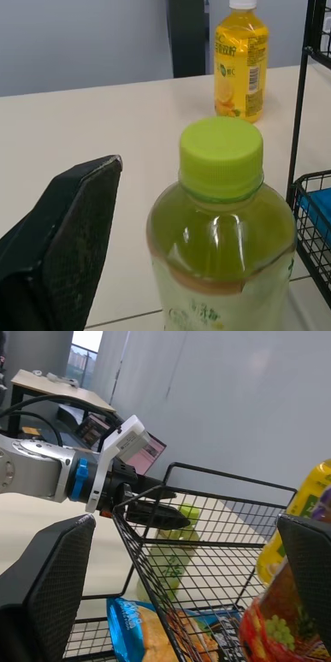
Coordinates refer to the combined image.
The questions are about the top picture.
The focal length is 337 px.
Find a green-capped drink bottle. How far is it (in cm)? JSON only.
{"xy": [221, 244], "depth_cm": 12.1}
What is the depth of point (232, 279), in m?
0.120
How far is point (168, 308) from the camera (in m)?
0.146
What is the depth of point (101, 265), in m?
0.082
